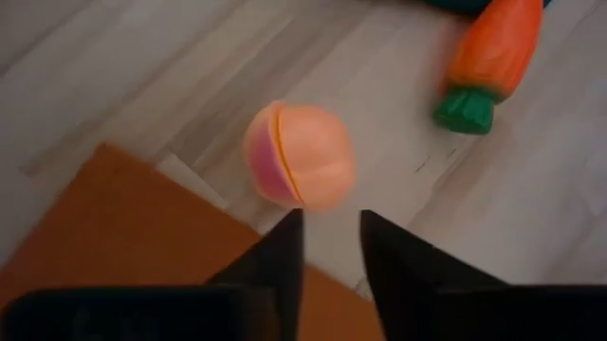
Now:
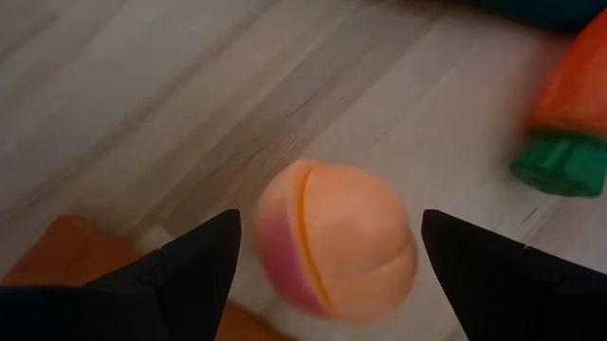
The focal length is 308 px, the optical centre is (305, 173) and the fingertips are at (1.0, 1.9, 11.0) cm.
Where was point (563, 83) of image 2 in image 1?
[465, 51]
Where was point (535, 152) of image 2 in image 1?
[444, 102]
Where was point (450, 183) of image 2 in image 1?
[387, 127]
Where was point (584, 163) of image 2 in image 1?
[476, 108]
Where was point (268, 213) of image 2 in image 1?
[255, 130]
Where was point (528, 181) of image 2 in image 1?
[444, 125]
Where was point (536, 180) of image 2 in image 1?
[448, 123]
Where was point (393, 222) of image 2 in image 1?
[339, 139]
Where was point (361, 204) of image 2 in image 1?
[316, 126]
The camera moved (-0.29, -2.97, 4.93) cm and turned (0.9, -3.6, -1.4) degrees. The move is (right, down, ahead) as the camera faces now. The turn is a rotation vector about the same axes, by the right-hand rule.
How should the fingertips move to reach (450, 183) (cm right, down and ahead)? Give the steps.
In image 1: (387, 127)
Lens distortion: small
Corrected for the turn = (387, 127) rotated by (-0.9, 3.6, 1.4) degrees = (409, 133)
Disparity in y = 133 - 183 = -50 px
Pixels from centre = 133 - 173 = -40 px
Depth = (focal length * move down - pixels from centre * move ahead) / disparity = (308 * (-2.97) - (-40) * 4.93) / (-50) = (-914.76 - (-197.2)) / (-50) = -717.56 / (-50) = 14.4 cm
Right of the camera = (x - centre x) * depth / focal length = (450 - 305) * 14.4 / 308 = 6.8 cm
Down from the camera = (y - centre y) * depth / focal length = (183 - 173) * 14.4 / 308 = 0.5 cm
Offset = (right, down, depth) - fingertips = (6.8, 0.5, 14.4) - (1.0, 1.9, 11.0) = (5.8, -1.4, 3.4) cm
Between the fingers? no
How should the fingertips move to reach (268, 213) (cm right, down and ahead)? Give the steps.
In image 1: (255, 130)
Lens distortion: small
Corrected for the turn = (255, 130) rotated by (-0.9, 3.6, 1.4) degrees = (276, 134)
Disparity in y = 134 - 213 = -79 px
Pixels from centre = 134 - 173 = -39 px
Depth = (focal length * move down - pixels from centre * move ahead) / disparity = (308 * (-2.97) - (-39) * 4.93) / (-79) = (-914.76 - (-192.27)) / (-79) = -722.49 / (-79) = 9.1 cm
Right of the camera = (x - centre x) * depth / focal length = (268 - 305) * 9.1 / 308 = -1.1 cm
Down from the camera = (y - centre y) * depth / focal length = (213 - 173) * 9.1 / 308 = 1.2 cm
Offset = (right, down, depth) - fingertips = (-1.1, 1.2, 9.1) - (1.0, 1.9, 11.0) = (-2.1, -0.7, -1.9) cm
Between the fingers? maybe
